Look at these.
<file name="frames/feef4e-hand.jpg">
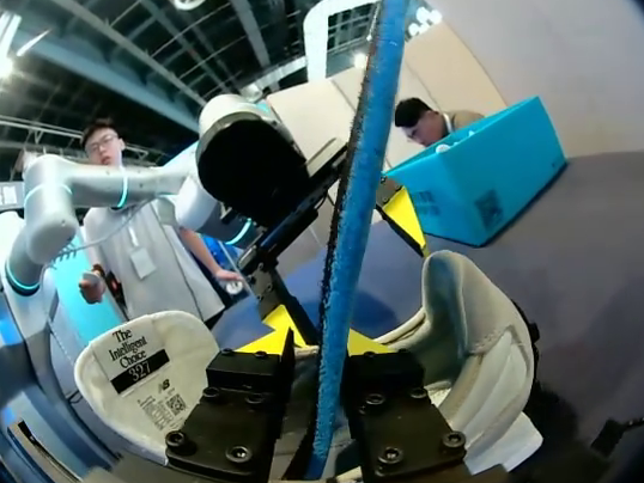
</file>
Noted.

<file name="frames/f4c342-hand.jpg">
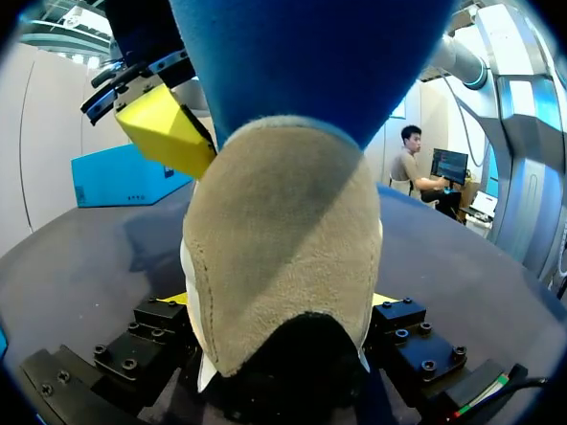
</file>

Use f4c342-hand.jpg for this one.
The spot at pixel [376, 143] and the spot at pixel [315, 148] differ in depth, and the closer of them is the spot at pixel [315, 148].
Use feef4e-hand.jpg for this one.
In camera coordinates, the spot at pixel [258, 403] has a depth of 6 cm.
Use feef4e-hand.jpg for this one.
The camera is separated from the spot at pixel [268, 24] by 350 cm.
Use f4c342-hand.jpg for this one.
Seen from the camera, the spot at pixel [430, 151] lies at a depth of 203 cm.
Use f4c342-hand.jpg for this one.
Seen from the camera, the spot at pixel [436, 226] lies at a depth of 29 cm.
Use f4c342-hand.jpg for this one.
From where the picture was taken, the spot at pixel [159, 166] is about 40 cm away.
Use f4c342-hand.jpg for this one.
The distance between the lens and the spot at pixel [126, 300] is 13 cm.
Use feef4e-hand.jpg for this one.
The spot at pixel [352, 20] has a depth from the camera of 404 cm.
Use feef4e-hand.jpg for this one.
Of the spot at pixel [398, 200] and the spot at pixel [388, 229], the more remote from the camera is the spot at pixel [388, 229].
